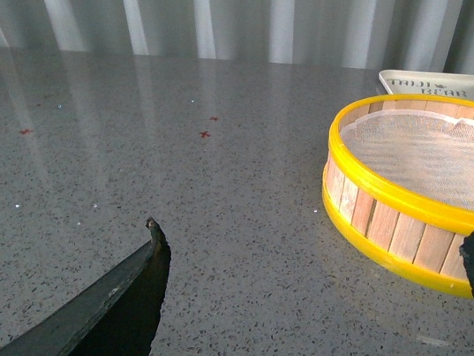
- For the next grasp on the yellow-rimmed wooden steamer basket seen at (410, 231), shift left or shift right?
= right
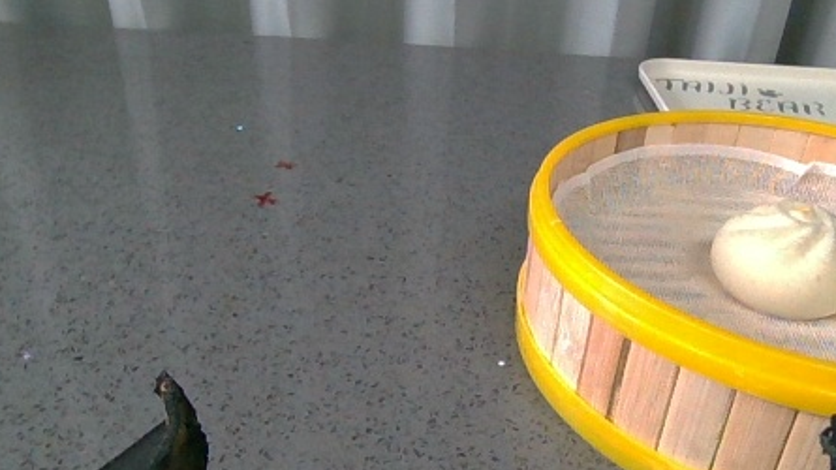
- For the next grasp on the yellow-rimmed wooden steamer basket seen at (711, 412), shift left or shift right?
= right
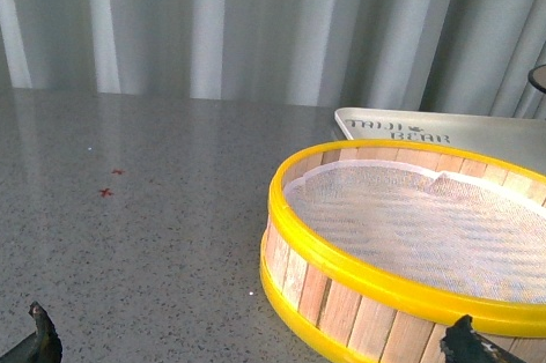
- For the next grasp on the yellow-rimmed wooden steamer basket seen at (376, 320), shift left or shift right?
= right
